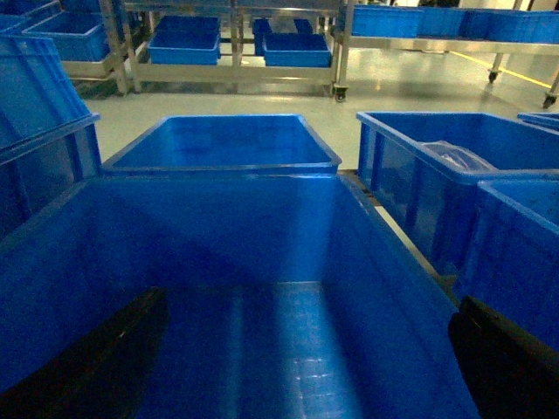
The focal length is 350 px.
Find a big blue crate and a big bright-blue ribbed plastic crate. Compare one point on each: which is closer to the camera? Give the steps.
Big blue crate: at (214, 156), depth ≈ 87.2 cm
Big bright-blue ribbed plastic crate: at (511, 268), depth ≈ 38.2 cm
Comparison: 38.2 < 87.2
Closer: big bright-blue ribbed plastic crate
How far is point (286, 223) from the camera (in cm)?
47.5
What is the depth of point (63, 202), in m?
0.37
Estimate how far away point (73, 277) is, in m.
0.37
